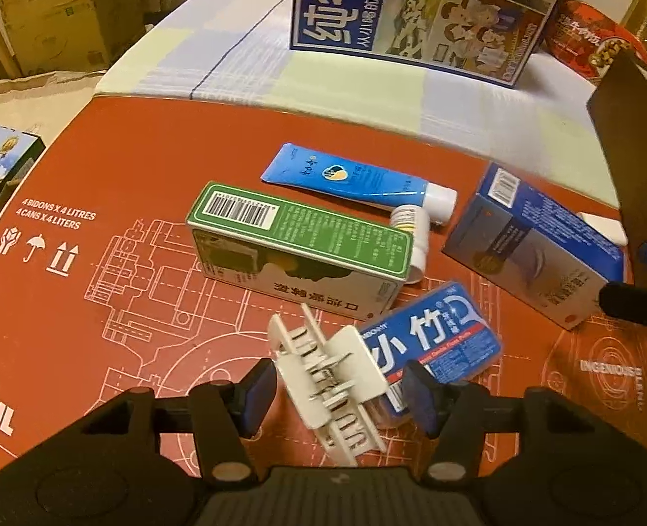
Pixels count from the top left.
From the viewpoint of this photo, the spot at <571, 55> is 448 millimeters away.
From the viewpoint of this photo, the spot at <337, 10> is 318 millimeters away.
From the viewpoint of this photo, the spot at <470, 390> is 94 millimeters away.
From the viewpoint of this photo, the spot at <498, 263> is 226 millimeters away.
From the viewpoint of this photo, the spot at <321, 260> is 176 millimeters away.
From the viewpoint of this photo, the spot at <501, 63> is 352 millimeters away.
